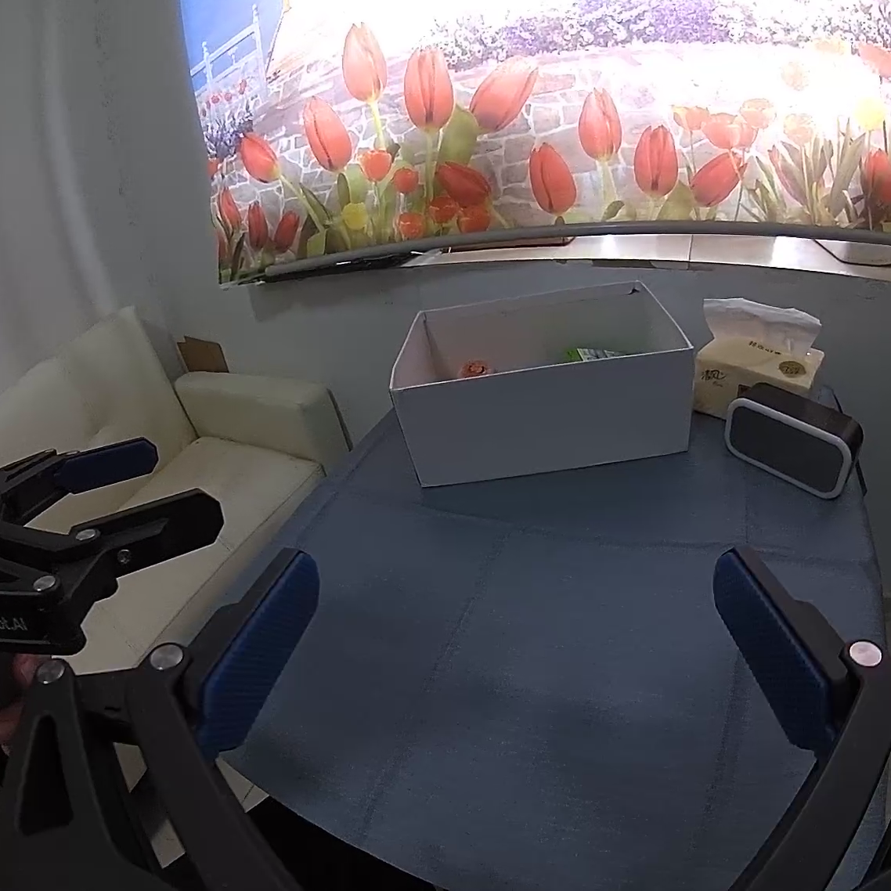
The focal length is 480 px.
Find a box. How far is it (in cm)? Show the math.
Location: (543, 412)
Edges: (394, 404), (693, 361)
Size in pixels = √((693 − 394)² + (404 − 361)²) = 302 px
Actual size ≈ 28.3 cm
Distance from the camera = focal length × actual size ÷ size in pixels = 480 × 28.3 ÷ 302 = 45.0 cm
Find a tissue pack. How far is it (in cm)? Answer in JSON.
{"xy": [756, 341], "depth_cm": 47.3}
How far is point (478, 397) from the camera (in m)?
0.440
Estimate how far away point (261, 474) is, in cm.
101.3
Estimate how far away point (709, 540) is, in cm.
37.9
